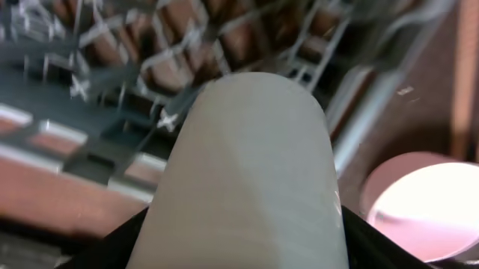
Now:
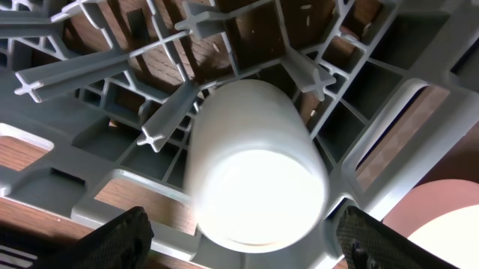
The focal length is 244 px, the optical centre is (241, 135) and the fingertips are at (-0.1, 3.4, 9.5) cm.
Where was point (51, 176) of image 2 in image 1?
[89, 158]
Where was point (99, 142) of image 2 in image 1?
[117, 138]
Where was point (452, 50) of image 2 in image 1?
[380, 42]
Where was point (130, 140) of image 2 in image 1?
[143, 134]
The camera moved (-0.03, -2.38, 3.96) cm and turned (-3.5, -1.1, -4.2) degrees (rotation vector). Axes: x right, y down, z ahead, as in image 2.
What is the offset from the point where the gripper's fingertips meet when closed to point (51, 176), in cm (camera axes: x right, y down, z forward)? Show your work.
Same point in image 1: (89, 158)
Lens distortion: small
Without the rotation = (89, 158) rotated by (3.5, 1.1, 4.2) degrees = (95, 132)
Parallax in x = 95 − 51 = 44 px
Pixels from centre = 95 − 241 = -146 px
Depth = (focal length × move right − pixels from centre × move ahead) / parallax = (244 × (-0.03) − (-146) × 3.96) / 44 = (-7.32 − (-578.16)) / 44 = 570.84 / 44 = 13.0 cm
Right of the camera ≈ -10.3 cm
Down from the camera ≈ 2.3 cm
Offset = (right, down, depth) − fingertips = (-10.3, 2.3, 13.0) − (-0.1, 3.4, 9.5) = (-10.2, -1.1, 3.5) cm
Between the fingers? no
